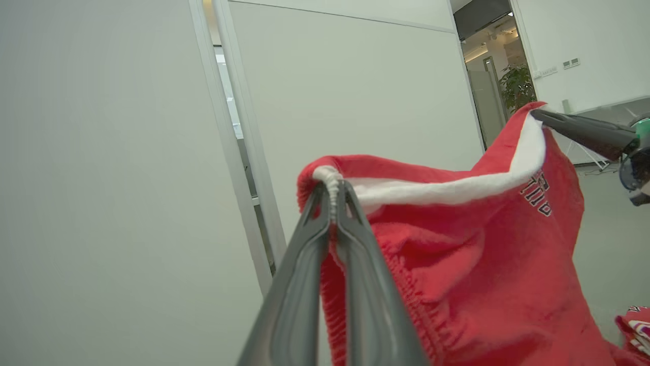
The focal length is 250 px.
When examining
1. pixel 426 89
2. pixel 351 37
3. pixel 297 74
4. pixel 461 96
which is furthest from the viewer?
pixel 461 96

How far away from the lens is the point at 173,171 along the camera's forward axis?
49.9 cm

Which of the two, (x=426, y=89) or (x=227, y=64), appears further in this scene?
(x=426, y=89)

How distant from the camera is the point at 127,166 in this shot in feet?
1.502

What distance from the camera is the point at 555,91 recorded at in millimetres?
3407

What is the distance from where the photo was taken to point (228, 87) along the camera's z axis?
574 mm

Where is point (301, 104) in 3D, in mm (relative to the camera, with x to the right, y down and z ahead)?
(-72, -188, 671)

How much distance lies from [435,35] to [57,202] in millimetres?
1303

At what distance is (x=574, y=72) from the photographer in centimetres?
319.5

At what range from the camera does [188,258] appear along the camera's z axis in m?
0.495

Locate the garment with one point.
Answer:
(482,264)

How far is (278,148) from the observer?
0.623 m

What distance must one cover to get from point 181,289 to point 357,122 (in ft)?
2.023

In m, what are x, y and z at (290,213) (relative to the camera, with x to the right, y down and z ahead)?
(-0.094, 0.099, 0.618)

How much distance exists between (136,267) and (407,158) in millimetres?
785

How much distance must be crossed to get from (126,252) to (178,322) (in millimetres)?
168

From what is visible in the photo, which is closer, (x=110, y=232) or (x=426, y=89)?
(x=110, y=232)

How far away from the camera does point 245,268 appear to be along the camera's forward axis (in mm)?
551
